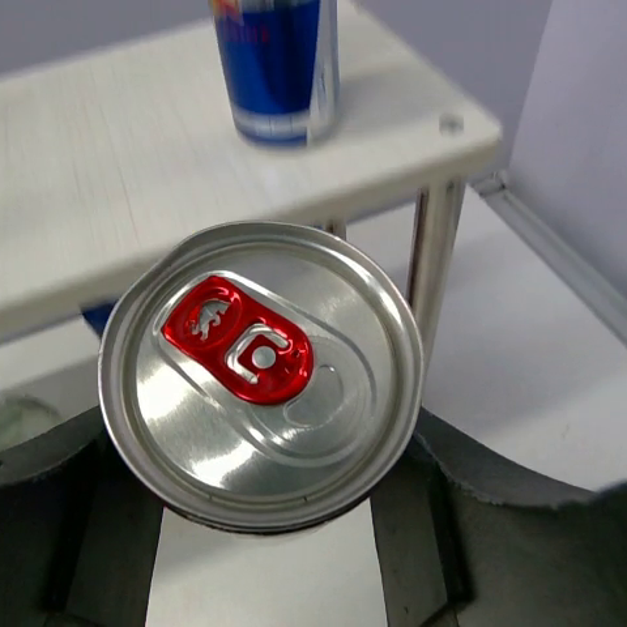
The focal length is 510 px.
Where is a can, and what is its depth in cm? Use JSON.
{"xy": [260, 392], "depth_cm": 8.7}
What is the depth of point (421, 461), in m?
0.083
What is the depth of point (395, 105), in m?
0.256
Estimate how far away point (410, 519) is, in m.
0.088
